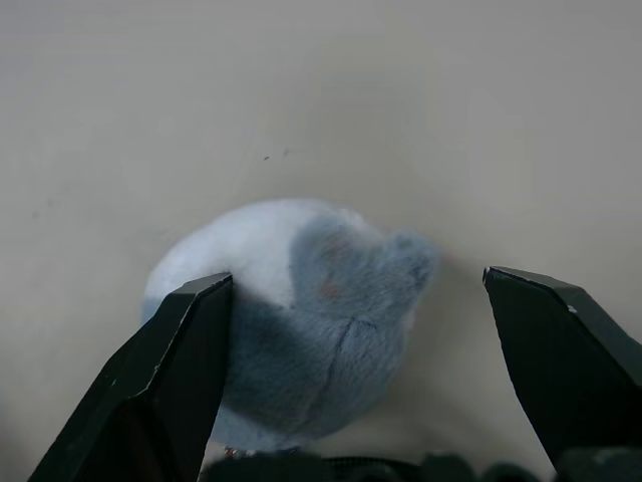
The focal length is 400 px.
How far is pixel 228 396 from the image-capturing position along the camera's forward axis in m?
0.089

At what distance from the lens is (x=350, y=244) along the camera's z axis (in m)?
0.091

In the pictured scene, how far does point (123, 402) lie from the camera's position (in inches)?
2.25

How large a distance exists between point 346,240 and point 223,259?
0.030 m

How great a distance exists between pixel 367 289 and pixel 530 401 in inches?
1.61

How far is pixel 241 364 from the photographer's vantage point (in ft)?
0.292

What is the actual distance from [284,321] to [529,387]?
54 mm

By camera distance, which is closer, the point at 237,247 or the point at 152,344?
the point at 152,344

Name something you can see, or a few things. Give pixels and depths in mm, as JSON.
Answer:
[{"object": "grey-white plush toy", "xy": [300, 351], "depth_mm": 87}]

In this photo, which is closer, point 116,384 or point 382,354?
point 116,384

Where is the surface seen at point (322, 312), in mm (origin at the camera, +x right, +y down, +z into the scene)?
(1, 16, 88)

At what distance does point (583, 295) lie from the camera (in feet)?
0.240

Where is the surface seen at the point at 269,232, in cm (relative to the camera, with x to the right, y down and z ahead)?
(-1.1, -0.2, 9.3)

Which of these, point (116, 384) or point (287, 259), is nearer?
point (116, 384)

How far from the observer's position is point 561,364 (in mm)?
72

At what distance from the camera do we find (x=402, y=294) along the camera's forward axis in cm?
9.4

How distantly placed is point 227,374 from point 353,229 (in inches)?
1.71

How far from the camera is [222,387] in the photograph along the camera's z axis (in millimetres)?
84
